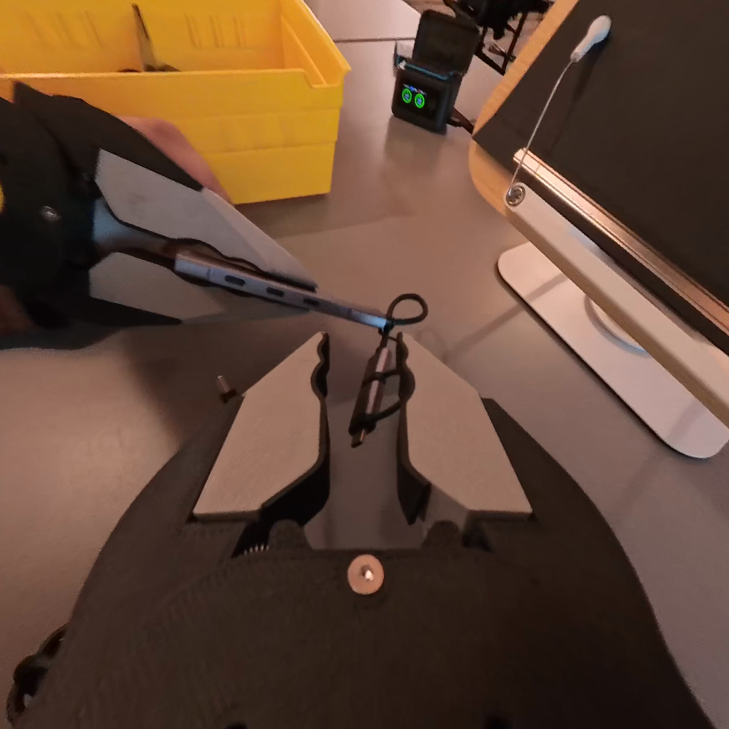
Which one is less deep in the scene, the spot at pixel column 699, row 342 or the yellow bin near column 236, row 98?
The spot at pixel column 699, row 342
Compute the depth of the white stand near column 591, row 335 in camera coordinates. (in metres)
Approximately 0.265 m
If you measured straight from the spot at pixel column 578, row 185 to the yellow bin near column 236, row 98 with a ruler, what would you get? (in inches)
Approximately 9.3 in
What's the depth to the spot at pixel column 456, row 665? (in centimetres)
Approximately 4.1 cm
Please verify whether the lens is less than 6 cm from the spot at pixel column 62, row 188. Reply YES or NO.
NO
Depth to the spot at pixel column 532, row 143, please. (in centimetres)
Approximately 19.8 cm
